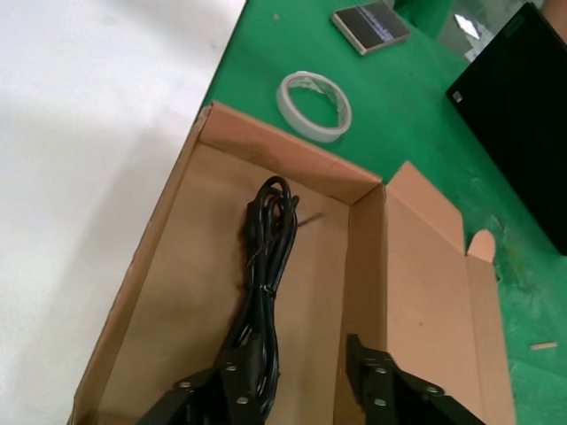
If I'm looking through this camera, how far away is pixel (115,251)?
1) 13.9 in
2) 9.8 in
2
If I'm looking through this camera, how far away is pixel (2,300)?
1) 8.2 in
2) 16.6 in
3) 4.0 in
1
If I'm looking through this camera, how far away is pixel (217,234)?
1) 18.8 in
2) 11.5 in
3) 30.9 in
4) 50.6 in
2
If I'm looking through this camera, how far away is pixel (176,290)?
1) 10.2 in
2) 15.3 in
1
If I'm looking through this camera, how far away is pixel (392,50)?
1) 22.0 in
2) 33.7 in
1
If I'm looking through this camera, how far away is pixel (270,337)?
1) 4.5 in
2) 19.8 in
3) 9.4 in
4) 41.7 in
3
